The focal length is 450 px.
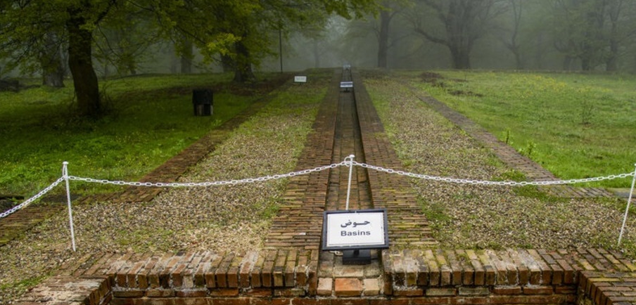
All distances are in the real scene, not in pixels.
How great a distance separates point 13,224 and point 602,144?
11295 mm

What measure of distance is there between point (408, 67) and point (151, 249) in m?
44.8

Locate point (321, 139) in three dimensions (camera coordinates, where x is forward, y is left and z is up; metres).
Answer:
(9.42, -0.08, 0.27)

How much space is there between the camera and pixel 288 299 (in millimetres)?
4037

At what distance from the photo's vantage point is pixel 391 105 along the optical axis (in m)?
14.3

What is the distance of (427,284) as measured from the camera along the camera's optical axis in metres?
3.94

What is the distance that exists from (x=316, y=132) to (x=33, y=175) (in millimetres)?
5378

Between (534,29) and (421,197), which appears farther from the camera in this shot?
(534,29)

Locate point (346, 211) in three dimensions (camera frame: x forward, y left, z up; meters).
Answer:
(4.39, -0.29, -0.59)

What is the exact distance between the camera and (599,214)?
5360 millimetres

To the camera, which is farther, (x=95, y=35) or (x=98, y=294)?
(x=95, y=35)

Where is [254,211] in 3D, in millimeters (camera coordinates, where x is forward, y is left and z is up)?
(5779, 802, -753)

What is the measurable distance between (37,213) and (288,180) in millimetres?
3305

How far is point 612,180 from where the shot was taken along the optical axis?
6.96 meters

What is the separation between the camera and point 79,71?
12940 mm

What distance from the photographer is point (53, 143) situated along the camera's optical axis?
1079cm

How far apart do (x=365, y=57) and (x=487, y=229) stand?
49625mm

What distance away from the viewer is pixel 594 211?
5481 millimetres

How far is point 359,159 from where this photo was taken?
8574 millimetres

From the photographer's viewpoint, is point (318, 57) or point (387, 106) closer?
point (387, 106)

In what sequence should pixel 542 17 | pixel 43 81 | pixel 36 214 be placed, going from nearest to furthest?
1. pixel 36 214
2. pixel 43 81
3. pixel 542 17

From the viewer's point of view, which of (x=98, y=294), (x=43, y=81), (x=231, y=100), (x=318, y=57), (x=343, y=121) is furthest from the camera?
(x=318, y=57)

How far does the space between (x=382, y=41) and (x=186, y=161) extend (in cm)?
3054
